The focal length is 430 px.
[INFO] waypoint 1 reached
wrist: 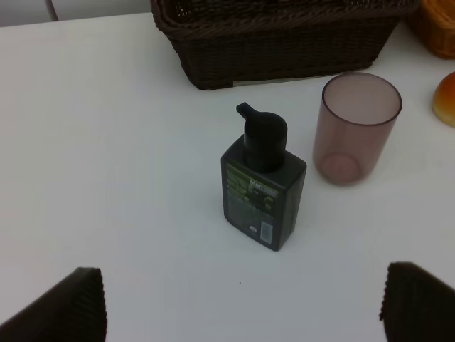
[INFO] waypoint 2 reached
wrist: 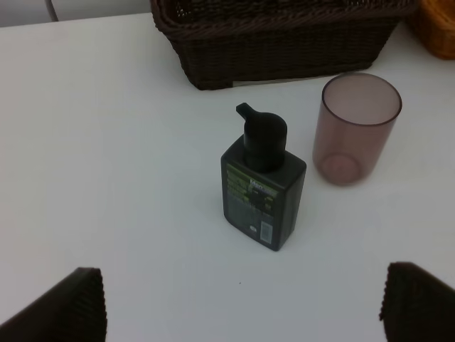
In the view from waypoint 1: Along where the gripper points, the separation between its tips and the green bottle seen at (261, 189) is twenty centimetres.
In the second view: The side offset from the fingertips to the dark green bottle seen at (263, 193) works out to two centimetres right.
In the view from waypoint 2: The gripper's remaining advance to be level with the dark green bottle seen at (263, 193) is twenty centimetres.
